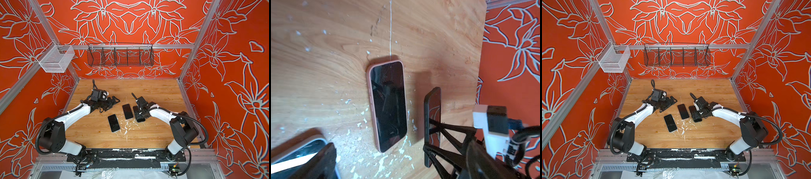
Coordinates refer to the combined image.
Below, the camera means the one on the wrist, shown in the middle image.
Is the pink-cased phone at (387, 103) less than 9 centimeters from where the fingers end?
No
